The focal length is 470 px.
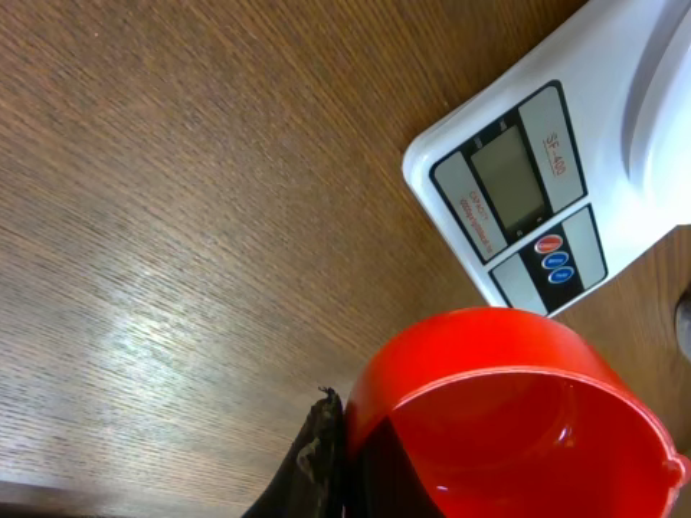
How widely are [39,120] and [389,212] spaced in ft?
0.401

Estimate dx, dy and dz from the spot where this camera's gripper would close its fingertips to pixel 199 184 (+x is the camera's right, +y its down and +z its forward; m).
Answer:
(-0.049, -0.058, 0.059)

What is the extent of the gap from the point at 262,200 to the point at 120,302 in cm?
6.2

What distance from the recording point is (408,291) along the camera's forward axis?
227 mm

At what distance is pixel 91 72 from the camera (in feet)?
0.410

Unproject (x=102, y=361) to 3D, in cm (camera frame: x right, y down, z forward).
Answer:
(-9.2, 3.9, 17.9)

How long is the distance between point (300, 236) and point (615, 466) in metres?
0.125

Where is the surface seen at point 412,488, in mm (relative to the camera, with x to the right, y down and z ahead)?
(9, 30, 61)

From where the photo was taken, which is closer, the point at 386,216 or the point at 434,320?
the point at 434,320

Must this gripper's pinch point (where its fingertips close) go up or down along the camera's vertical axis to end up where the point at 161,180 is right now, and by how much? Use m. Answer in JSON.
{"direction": "up", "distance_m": 0.059}

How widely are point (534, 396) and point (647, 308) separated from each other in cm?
30.7

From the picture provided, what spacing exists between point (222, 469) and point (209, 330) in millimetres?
101

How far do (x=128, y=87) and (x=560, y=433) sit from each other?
0.479ft

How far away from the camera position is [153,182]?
0.486ft

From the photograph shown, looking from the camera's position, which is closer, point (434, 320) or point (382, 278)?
point (434, 320)

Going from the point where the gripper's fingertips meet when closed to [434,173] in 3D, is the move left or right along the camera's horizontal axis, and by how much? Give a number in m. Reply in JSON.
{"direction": "right", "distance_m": 0.031}

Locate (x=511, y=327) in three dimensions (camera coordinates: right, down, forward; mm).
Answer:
(32, 13, 89)

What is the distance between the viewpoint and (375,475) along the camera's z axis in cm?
6.4

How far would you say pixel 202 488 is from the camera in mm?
251

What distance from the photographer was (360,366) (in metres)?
0.246

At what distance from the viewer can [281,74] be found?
145 millimetres

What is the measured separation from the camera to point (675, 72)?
16.6 centimetres

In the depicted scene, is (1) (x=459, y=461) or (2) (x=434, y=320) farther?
(1) (x=459, y=461)

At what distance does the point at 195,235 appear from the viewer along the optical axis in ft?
0.539

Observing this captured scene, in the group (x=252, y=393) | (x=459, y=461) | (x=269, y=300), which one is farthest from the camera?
(x=252, y=393)

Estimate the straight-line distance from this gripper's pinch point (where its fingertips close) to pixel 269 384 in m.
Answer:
0.138

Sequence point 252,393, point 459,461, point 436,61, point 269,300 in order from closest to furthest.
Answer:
point 459,461 < point 436,61 < point 269,300 < point 252,393
